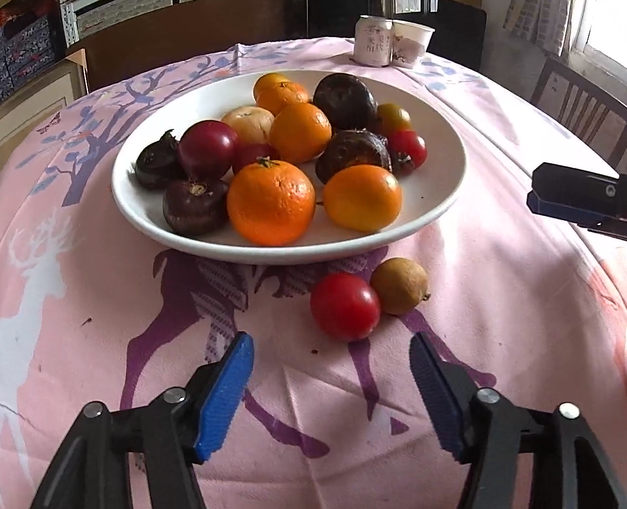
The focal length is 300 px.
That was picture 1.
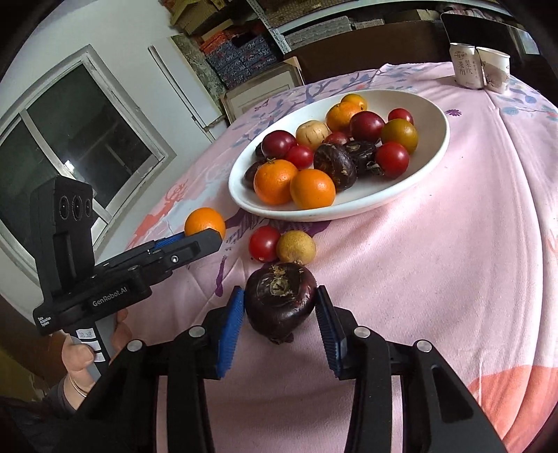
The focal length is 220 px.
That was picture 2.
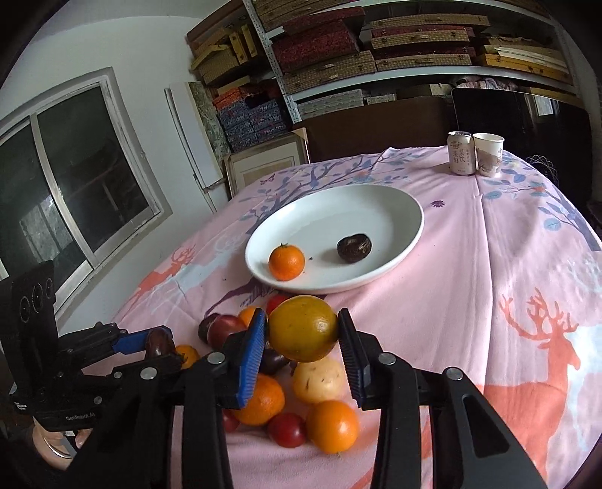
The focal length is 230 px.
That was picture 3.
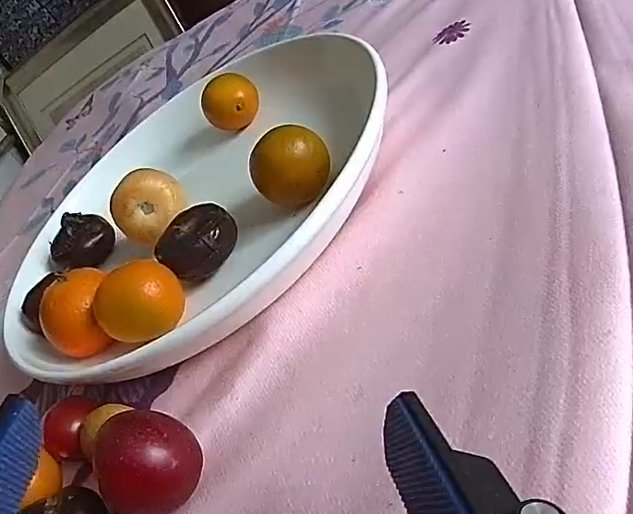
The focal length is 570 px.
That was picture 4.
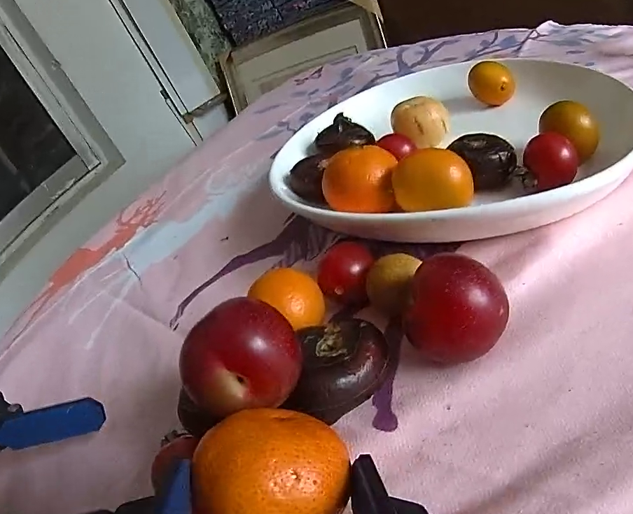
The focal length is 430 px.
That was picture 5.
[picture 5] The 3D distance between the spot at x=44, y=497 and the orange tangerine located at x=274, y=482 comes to 16.2 centimetres.
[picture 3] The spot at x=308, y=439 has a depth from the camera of 13.3 centimetres.
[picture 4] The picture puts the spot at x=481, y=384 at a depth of 16.1 centimetres.
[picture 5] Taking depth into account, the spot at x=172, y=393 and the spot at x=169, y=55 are 155.6 centimetres apart.
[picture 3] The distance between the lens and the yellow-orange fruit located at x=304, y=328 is 10.9 centimetres.
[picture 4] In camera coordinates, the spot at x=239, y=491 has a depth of 18.0 centimetres.
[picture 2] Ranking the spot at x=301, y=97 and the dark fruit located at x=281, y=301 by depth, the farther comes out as the spot at x=301, y=97.
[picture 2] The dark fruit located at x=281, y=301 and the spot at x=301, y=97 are 54.9 centimetres apart.
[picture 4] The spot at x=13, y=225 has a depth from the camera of 53.3 centimetres.
